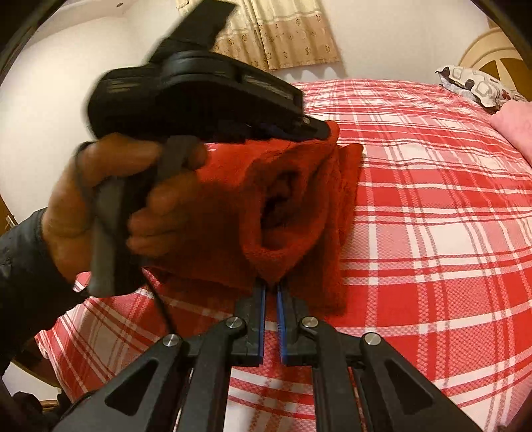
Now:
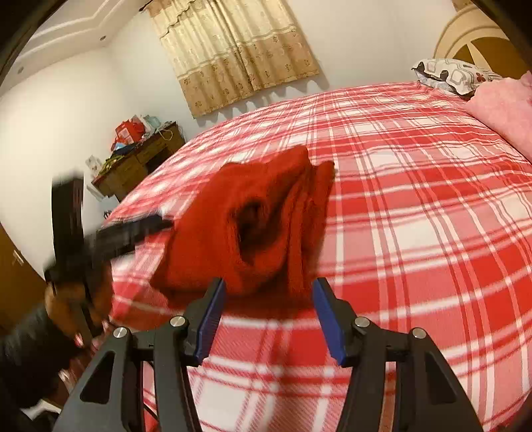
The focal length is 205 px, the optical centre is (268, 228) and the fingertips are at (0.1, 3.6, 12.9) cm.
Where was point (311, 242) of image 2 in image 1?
[342, 231]
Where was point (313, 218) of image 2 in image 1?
[344, 202]
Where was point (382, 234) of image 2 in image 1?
[418, 233]
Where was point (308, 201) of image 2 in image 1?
[341, 182]
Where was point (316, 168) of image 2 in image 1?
[343, 149]
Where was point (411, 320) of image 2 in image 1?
[449, 334]
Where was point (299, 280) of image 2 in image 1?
[333, 276]
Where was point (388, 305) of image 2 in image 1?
[428, 316]
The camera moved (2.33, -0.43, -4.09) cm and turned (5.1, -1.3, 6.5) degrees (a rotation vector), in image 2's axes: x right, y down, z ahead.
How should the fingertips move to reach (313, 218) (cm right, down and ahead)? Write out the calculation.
Same point in image 1: (344, 202)
Lens distortion: too large to triangulate
Depth ≈ 22.3 cm
Right of the camera ≈ 5.0 cm
Down from the camera ≈ -1.2 cm
From the fingertips = (right, down, depth) − fingertips = (5.0, -1.2, 22.3) − (0.1, 3.6, 12.9) = (4.9, -4.8, 9.4) cm
If I closed now, would that point be between the fingertips? no
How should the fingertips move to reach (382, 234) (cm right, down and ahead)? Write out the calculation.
Same point in image 1: (418, 233)
Lens distortion: too large to triangulate
Depth ≈ 18.6 cm
Right of the camera ≈ 11.7 cm
Down from the camera ≈ 0.6 cm
From the fingertips = (right, down, depth) − fingertips = (11.7, 0.6, 18.6) − (0.1, 3.6, 12.9) = (11.6, -3.0, 5.7) cm
If I closed now, would that point be between the fingertips? no
